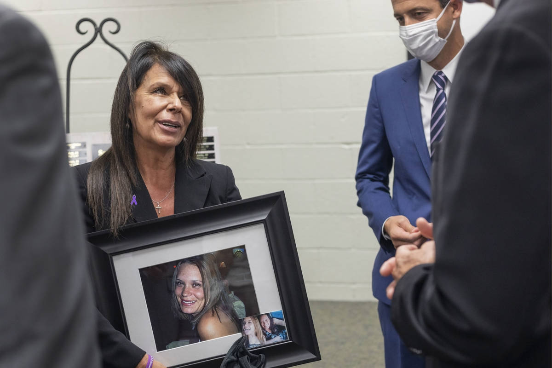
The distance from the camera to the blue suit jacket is 2.34 meters.
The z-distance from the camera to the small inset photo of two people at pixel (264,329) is 1.91 meters.
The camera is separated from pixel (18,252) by 1.18 meters.
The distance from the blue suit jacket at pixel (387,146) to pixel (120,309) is 0.86 meters.
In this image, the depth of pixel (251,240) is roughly 1.94 meters.
